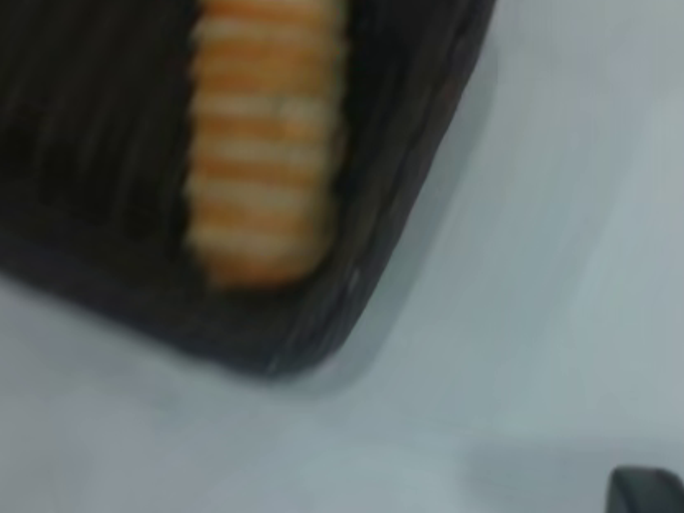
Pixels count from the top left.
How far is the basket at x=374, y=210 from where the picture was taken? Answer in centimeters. 35.2 centimeters.
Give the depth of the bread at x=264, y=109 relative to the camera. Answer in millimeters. 399 millimeters.
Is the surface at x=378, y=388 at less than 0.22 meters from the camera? Nope.
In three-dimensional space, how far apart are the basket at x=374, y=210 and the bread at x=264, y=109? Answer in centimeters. 7.6 centimeters.
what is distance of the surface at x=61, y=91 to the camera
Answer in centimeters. 46.5 centimeters.
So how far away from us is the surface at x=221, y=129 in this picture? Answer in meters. 0.404 meters.
